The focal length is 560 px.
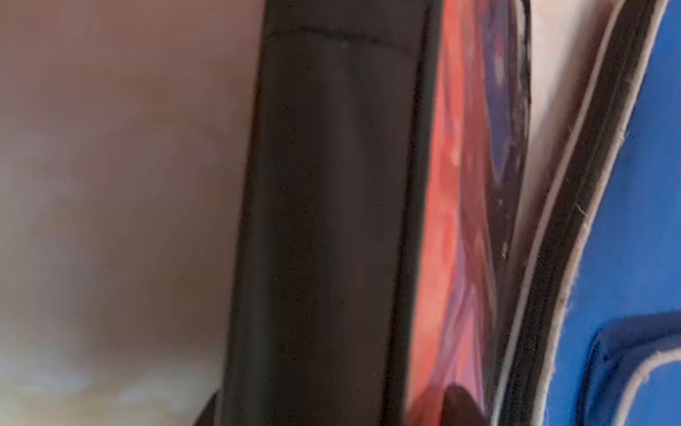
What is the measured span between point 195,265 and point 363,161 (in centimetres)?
10.8

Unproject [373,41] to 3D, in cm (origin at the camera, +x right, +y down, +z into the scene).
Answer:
(0.4, -1.8, 5.9)

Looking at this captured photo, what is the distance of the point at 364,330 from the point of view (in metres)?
0.064

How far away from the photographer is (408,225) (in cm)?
6.5

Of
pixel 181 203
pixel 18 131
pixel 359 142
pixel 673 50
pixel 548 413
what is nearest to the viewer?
pixel 359 142

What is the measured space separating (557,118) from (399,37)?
0.808ft

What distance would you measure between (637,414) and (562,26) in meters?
0.168

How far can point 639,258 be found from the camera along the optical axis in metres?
0.270

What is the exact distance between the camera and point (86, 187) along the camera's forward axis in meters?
0.135

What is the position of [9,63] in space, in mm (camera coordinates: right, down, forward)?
(-74, -32, 120)

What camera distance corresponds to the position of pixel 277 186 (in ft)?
0.201

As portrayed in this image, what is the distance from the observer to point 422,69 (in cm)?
6.2

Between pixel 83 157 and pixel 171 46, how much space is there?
3.5cm

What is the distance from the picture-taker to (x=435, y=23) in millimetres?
61

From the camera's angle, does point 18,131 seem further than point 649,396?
No

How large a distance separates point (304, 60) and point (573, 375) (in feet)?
0.724

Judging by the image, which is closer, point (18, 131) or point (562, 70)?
point (18, 131)

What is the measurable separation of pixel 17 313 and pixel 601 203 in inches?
8.69

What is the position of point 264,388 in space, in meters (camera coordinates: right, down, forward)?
(-0.008, 0.017, 0.065)

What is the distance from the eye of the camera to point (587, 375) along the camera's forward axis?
248 mm

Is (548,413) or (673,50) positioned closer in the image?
(548,413)

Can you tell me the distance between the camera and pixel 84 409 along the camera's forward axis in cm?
14.4

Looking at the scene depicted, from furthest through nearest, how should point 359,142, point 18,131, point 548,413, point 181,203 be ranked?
point 548,413, point 181,203, point 18,131, point 359,142
